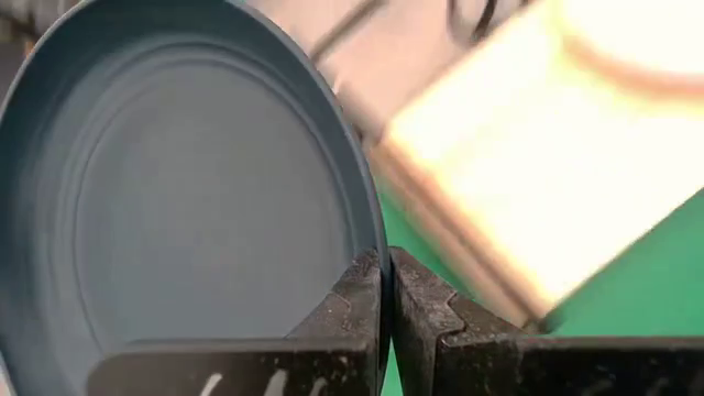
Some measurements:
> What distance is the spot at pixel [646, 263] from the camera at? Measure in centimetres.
The camera is 25.8 centimetres from the spot at pixel [646, 263].
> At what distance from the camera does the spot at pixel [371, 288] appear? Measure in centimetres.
7.4 centimetres.
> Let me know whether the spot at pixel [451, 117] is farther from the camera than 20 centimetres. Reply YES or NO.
YES
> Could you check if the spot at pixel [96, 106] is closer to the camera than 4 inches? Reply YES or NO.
NO
